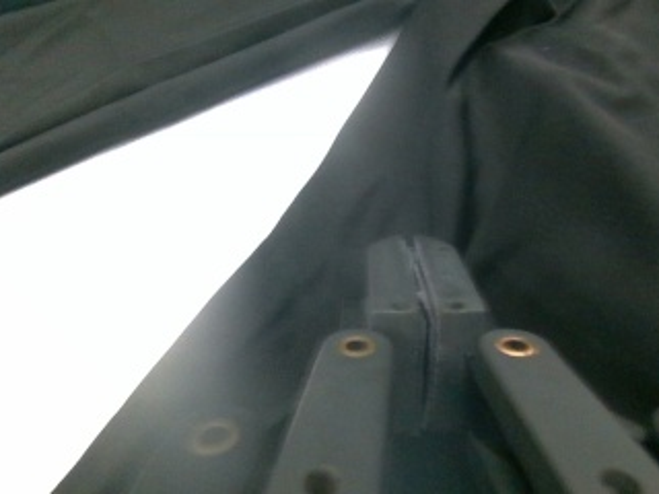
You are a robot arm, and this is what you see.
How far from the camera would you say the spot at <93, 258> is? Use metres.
0.154 m
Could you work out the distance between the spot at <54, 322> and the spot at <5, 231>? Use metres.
0.044 m
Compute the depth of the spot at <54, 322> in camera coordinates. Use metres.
0.145 m
